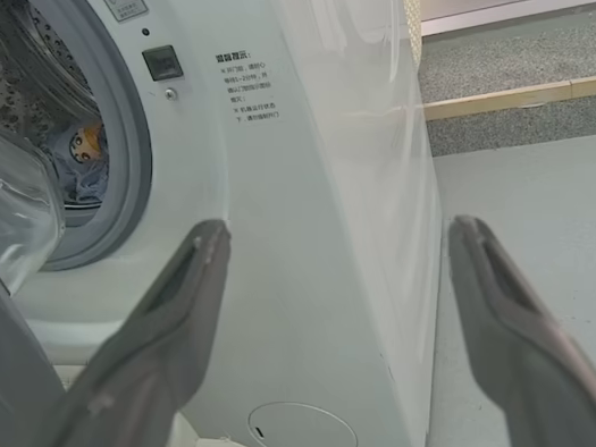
how far away is pixel (x=312, y=427) from the camera in this shot
A) 22.6 inches
B) 16.0 inches
C) 11.4 inches
A)
What margin of depth does pixel (x=552, y=207) have over pixel (x=308, y=53)?
A) 92.4 inches
B) 20.6 inches
C) 43.6 inches
B)
At what distance from the camera does pixel (x=416, y=439) appear?
A) 22.5 inches
B) 35.3 inches
A)
From where this photo was taken, how far away is pixel (x=451, y=352)?
A) 6.3 inches
B) 28.5 inches
C) 60.6 inches
D) 13.4 inches
B)
Could you estimate how far pixel (x=542, y=137) is from the camera?
A) 18.6 inches
B) 3.9 inches
C) 40.3 inches
D) 8.6 inches
C)
